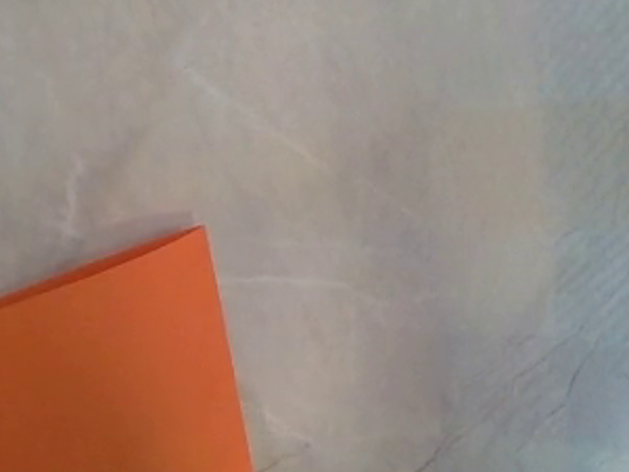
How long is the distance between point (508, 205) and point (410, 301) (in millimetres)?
45

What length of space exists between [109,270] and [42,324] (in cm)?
1.1

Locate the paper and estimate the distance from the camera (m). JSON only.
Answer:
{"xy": [15, 447], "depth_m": 0.085}

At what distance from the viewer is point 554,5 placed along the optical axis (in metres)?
0.207

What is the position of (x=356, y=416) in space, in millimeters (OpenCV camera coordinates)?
(7, 31, 143)

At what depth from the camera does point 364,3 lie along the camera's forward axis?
14.2 centimetres

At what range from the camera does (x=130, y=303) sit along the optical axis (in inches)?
3.90

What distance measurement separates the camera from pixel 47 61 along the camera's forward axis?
0.298 ft

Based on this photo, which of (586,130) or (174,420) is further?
(586,130)

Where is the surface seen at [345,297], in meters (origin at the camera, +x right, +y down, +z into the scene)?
(0.005, 0.010, 0.139)

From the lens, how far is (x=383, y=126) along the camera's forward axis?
0.148m

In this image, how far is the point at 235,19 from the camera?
11.6 cm

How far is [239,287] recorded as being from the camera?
0.386 feet

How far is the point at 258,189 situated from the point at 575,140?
12.4cm

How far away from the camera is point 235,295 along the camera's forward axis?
11.7 cm

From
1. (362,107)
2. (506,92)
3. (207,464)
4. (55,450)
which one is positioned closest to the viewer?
(55,450)

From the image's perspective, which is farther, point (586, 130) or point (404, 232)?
point (586, 130)
